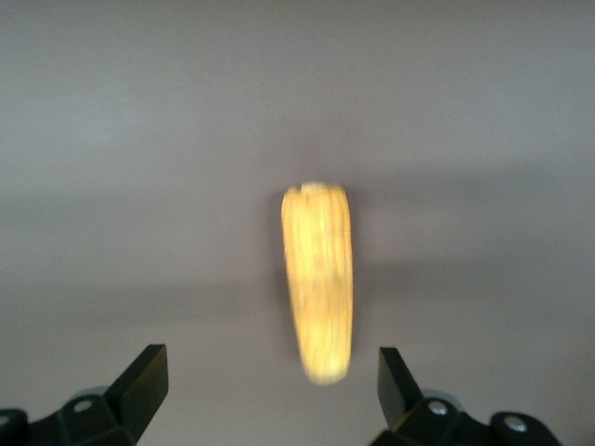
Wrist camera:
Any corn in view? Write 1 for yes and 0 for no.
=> 1
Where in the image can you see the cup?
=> No cup in this image
